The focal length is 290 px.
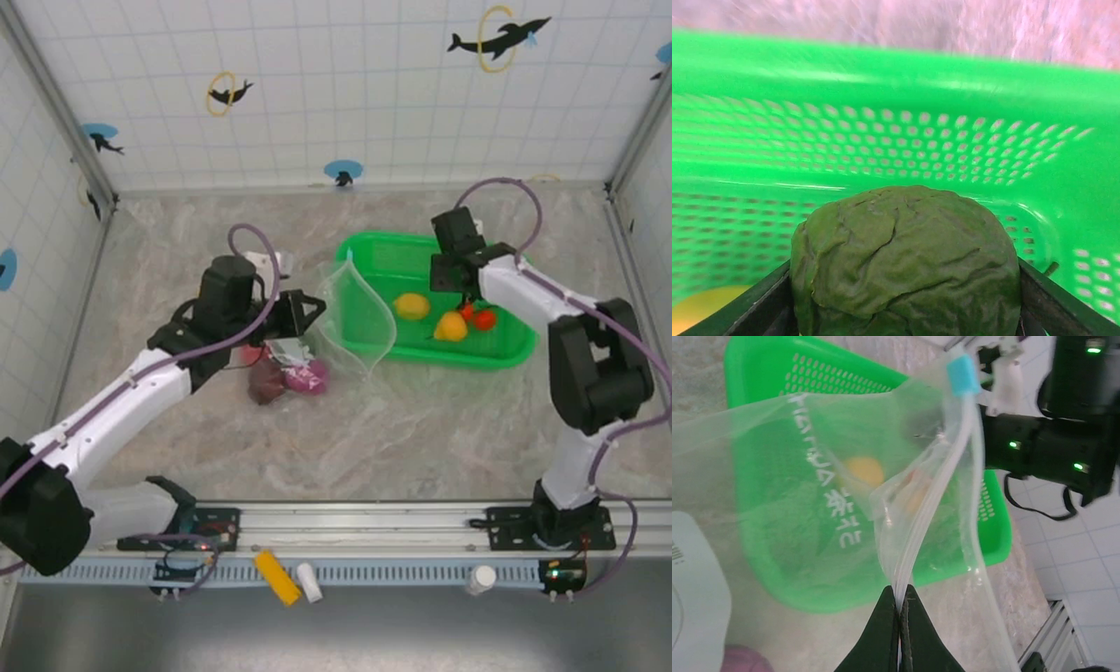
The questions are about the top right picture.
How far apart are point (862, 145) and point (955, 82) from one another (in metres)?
0.058

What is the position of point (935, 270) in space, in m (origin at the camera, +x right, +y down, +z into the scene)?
(0.010, 0.026, 0.071)

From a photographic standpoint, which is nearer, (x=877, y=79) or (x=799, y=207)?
(x=877, y=79)

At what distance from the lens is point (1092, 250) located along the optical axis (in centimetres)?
15.7

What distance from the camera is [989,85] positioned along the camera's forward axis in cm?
9.7

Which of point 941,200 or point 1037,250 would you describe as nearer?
point 941,200

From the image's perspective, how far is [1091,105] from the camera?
10.0cm

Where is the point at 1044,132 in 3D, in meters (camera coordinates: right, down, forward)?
(0.062, -0.015, 0.118)

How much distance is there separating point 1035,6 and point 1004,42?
43 mm

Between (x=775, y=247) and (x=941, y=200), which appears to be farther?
(x=775, y=247)

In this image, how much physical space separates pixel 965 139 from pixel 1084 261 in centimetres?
10.7

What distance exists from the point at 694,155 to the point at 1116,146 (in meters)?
0.204

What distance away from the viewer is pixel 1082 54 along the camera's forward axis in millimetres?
212

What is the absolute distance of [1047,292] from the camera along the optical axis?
67 millimetres

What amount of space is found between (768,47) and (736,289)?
0.410 ft

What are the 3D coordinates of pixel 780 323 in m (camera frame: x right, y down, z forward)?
(-0.032, 0.044, 0.080)

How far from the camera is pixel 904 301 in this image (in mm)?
68

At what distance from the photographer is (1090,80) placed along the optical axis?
98 mm

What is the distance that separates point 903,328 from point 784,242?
0.125 meters

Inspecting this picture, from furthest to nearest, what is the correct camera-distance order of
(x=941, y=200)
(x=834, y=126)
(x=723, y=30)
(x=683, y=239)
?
(x=723, y=30) > (x=683, y=239) > (x=834, y=126) > (x=941, y=200)

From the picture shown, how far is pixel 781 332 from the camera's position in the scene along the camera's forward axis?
0.080 meters

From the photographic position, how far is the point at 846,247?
0.074 metres

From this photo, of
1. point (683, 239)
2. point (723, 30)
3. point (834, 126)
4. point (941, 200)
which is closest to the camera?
point (941, 200)
